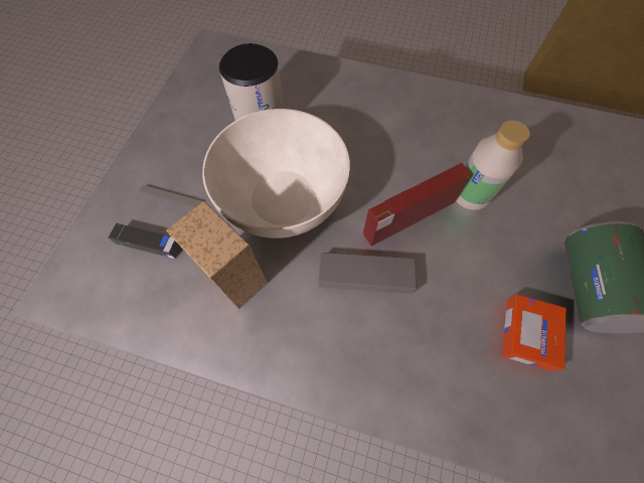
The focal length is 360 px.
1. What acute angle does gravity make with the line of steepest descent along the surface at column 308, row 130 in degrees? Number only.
15
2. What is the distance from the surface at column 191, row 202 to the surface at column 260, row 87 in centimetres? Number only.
18
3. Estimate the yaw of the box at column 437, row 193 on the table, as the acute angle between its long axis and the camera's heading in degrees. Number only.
62
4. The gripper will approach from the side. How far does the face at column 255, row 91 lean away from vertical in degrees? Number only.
0
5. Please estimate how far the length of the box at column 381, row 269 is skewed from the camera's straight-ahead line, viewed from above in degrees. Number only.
85
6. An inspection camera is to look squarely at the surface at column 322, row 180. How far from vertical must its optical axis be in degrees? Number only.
43
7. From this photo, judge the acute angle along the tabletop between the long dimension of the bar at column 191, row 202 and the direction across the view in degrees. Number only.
17
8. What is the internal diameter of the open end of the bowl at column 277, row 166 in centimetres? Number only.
17
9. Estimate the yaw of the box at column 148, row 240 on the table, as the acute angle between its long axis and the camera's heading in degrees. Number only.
75
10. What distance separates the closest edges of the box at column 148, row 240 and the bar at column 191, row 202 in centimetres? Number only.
5
